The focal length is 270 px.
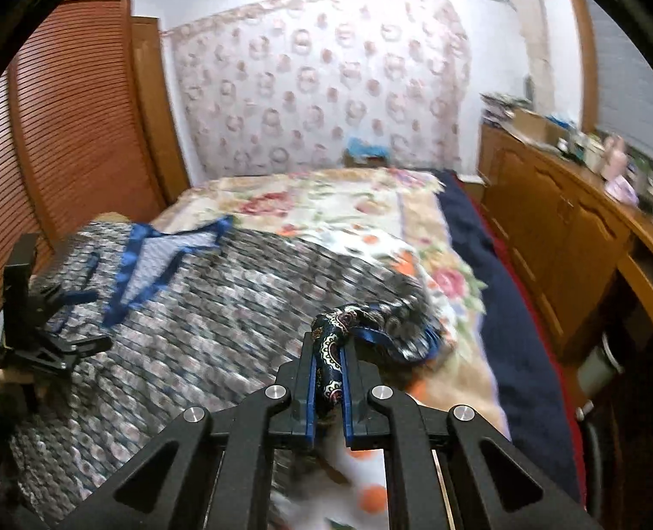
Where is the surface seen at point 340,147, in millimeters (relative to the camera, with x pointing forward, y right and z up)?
(1753, 94, 814)

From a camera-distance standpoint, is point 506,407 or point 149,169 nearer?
point 506,407

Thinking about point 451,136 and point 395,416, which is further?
point 451,136

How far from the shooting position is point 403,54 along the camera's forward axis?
1.29 meters

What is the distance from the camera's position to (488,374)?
0.36m

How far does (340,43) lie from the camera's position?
1.29 meters

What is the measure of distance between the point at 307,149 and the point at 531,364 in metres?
1.81

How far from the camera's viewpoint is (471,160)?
165.1cm

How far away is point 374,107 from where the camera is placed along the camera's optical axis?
5.088 feet

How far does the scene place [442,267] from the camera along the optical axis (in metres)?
0.57

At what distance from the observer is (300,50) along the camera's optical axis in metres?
1.34

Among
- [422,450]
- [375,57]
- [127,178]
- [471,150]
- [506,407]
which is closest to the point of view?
[422,450]

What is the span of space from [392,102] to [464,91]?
51.8cm

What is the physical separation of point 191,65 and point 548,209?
2422mm

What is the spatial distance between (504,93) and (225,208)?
1927 mm

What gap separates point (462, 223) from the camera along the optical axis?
0.73 m

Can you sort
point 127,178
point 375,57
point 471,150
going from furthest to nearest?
point 471,150
point 375,57
point 127,178

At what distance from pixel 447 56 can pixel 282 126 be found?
1244 millimetres

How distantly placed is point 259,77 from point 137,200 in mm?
1165

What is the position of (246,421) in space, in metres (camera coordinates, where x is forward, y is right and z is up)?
(0.060, -0.021, -0.041)

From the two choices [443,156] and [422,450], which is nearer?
[422,450]

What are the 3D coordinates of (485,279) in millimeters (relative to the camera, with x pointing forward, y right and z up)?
(529, 354, -30)

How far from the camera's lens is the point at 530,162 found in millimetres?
1059
